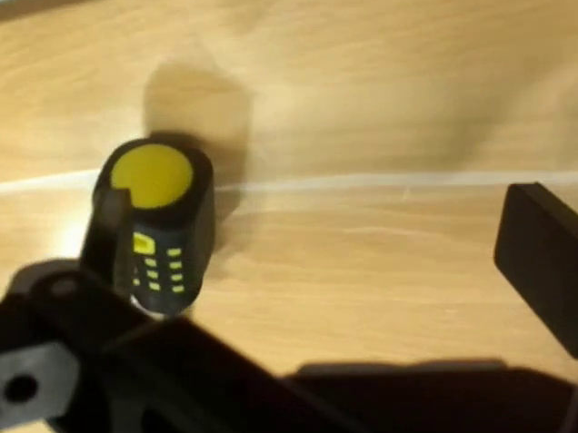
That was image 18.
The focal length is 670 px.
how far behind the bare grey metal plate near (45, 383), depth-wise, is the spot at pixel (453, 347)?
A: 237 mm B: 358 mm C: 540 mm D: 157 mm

D

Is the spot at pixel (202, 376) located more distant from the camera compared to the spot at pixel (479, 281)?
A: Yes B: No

B

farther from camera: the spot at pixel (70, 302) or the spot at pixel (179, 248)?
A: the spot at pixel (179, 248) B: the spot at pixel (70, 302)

A

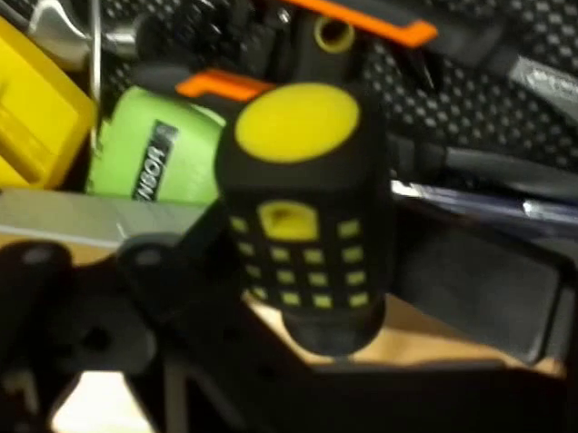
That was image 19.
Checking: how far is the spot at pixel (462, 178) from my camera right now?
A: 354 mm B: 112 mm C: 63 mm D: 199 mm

A

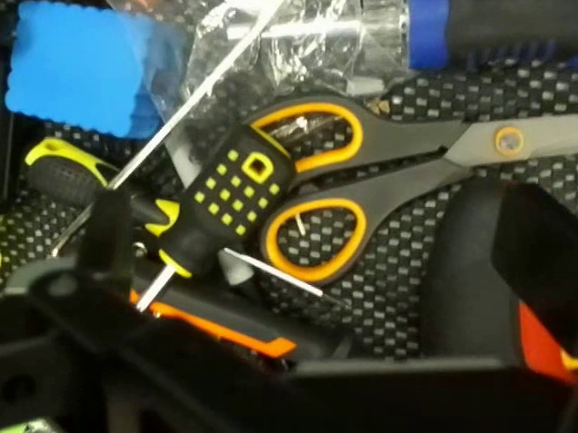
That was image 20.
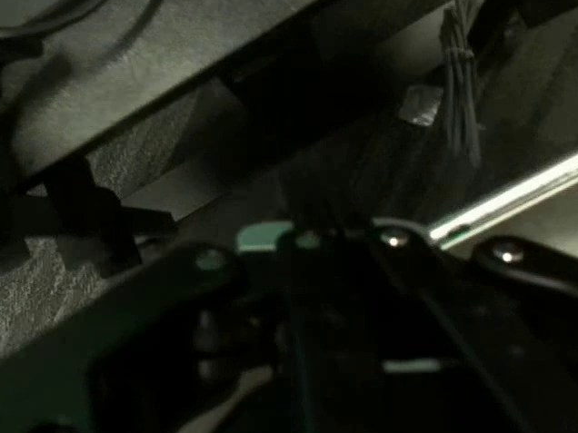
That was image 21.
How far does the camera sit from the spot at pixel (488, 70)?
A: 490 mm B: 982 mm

B

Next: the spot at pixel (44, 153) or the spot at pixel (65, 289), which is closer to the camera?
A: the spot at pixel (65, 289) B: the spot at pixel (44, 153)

B

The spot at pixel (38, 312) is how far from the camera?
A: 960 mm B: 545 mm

A

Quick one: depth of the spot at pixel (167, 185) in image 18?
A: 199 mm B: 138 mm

A

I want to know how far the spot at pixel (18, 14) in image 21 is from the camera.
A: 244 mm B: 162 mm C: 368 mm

A

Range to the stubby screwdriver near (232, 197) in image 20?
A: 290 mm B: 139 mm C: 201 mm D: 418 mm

A

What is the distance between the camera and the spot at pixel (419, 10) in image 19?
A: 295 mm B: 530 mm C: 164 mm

A

